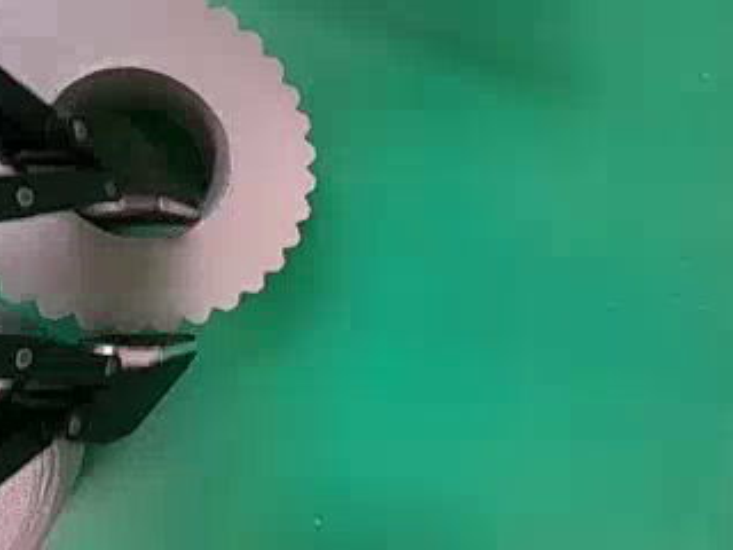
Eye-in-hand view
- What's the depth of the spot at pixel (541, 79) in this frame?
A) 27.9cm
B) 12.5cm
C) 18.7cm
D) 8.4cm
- A
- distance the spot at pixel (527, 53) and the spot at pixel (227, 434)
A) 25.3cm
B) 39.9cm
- A
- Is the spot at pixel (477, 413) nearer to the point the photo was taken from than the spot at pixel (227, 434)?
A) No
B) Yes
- A
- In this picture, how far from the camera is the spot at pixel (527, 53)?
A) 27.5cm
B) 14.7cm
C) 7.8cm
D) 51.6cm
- A
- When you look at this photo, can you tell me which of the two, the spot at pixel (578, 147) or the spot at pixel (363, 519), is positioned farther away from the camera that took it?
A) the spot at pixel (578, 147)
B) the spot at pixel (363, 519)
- A
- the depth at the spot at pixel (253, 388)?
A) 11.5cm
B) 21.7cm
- B
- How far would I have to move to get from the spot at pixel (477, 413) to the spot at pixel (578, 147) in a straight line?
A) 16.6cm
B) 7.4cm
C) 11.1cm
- A
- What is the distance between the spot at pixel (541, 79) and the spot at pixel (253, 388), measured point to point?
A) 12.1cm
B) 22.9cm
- B
